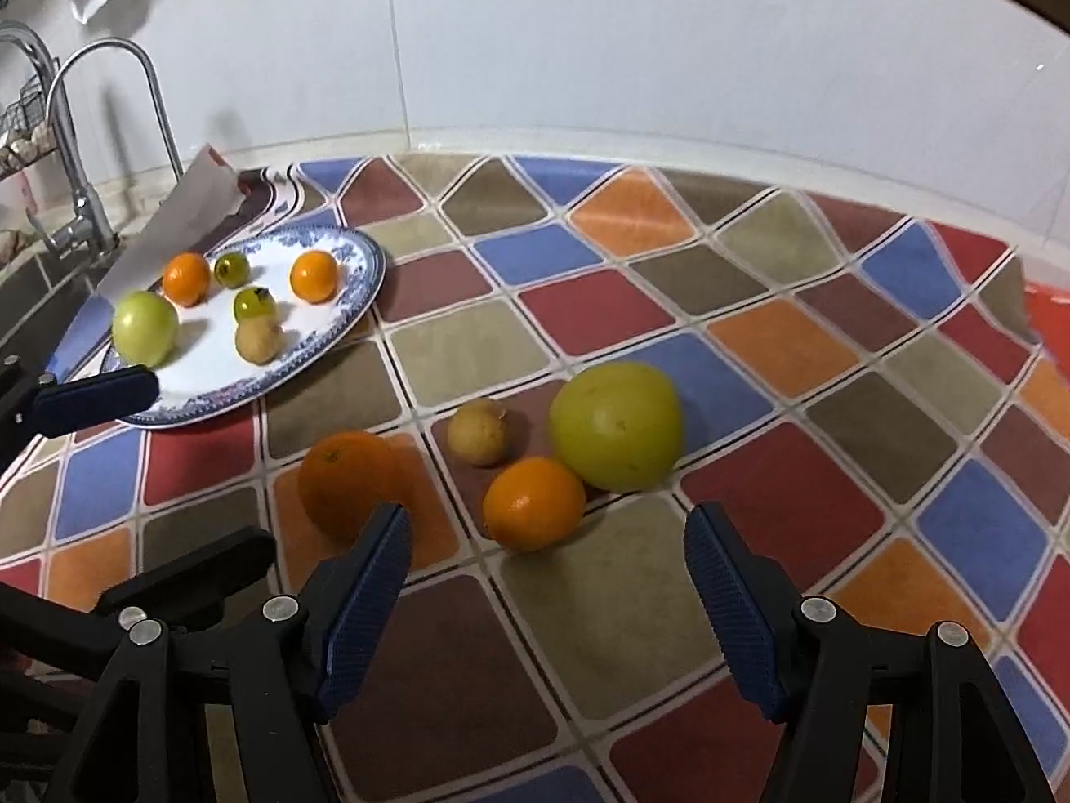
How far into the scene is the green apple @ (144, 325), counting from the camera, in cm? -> I'd estimate 23.0cm.
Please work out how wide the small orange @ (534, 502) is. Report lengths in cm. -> It measures about 3.2cm.
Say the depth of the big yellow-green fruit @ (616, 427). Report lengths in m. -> I'd say 0.166m.
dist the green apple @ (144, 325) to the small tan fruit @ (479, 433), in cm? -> roughly 22.7cm
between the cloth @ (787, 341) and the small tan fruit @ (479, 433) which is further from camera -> The cloth is the farther one.
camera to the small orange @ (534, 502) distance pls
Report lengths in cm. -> Close to 15.9cm.
